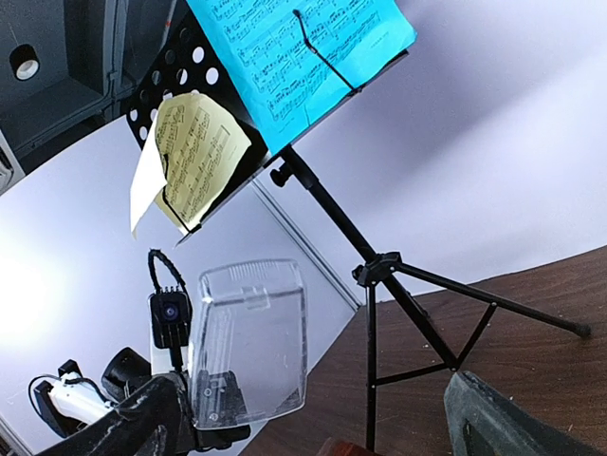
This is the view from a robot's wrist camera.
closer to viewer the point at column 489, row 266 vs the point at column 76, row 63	point at column 489, row 266
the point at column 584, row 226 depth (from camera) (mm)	416
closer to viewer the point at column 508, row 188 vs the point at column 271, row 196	point at column 508, row 188
